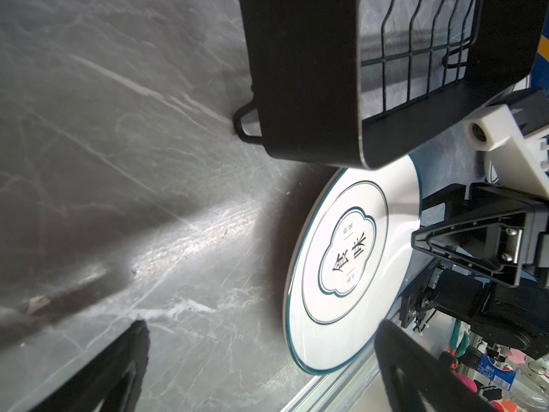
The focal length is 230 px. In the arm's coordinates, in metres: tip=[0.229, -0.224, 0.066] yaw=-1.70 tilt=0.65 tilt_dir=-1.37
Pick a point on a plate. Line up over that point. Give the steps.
Plate: at (345, 256)
Where the gripper would land: (206, 272)
Error right in the picture ≈ 0.132 m
Error up in the picture ≈ -0.028 m (measured parallel to the ground, though from here the point appears above the landing spot)
Picture right, in the arm's axes = (cos(yaw), sin(yaw)) = (cos(-1.70), sin(-1.70)) = (-0.129, -0.992)
Picture up, in the arm's axes = (-sin(yaw), cos(yaw)) = (0.992, -0.129)
Move = error right × picture right + error up × picture up = 0.132 × (-0.129, -0.992) + (-0.028) × (0.992, -0.129) = (-0.045, -0.127) m
Goal = tip + move = (0.229, -0.224) + (-0.045, -0.127) = (0.184, -0.351) m
Length of the move = √((-0.045)² + (-0.127)²) = 0.135 m
Lined up to begin with (within 0.02 m)? 0.135 ≥ 0.02, so no
